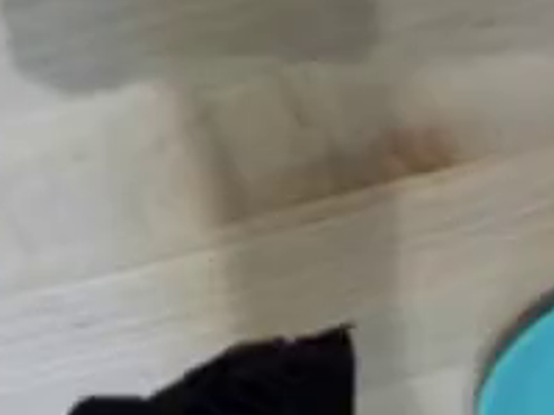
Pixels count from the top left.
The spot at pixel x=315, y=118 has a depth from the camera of 11.7 inches.
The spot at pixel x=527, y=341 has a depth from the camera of 14.3 inches.
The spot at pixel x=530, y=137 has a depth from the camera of 12.4 inches.
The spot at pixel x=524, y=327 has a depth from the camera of 14.2 inches.
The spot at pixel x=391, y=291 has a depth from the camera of 13.5 inches.
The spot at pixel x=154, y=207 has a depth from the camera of 12.0 inches.
